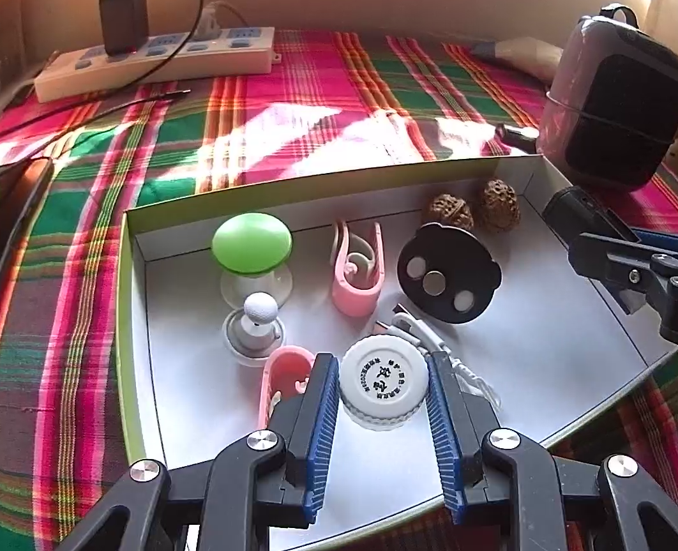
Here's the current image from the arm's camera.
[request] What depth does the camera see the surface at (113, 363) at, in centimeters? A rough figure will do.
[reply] 15 centimeters
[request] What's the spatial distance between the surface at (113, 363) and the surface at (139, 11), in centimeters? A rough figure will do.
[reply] 33 centimeters
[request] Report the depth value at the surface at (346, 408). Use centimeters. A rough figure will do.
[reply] 11 centimeters
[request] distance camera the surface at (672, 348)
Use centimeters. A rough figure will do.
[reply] 14 centimeters
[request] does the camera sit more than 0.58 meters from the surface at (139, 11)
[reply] No
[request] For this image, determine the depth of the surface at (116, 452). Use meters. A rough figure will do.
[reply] 0.13 meters
